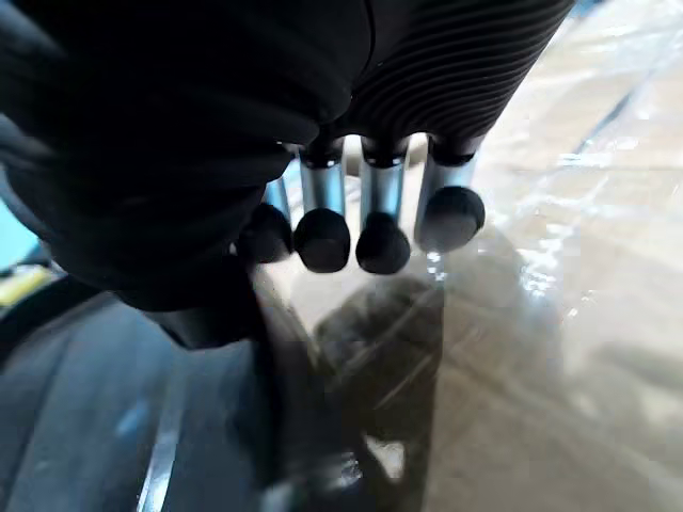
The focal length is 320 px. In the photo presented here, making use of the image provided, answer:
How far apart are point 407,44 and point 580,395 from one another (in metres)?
0.11

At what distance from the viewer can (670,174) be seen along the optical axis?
5.15 inches

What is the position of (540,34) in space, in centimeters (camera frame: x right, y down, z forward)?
(4.4, -5.0, 6.8)

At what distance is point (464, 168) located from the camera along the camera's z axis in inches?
3.99

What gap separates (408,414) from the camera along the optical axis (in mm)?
118

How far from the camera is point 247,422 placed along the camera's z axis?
0.15m

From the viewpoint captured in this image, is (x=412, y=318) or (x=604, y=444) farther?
(x=412, y=318)

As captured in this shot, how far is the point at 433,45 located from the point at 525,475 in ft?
0.36

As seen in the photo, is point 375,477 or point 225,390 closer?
point 375,477

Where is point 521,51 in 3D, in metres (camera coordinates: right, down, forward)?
(0.042, -0.049, 0.072)

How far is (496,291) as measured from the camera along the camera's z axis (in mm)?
133

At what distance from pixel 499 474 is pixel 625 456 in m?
0.03

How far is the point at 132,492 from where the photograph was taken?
0.15 meters

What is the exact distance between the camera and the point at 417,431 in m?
0.11

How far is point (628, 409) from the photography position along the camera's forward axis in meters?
0.09

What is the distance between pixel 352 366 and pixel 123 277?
10.0 centimetres

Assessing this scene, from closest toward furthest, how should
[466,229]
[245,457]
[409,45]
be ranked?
[409,45] < [466,229] < [245,457]

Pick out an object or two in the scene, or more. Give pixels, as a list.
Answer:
- glossy black plastic housing (118, 428)
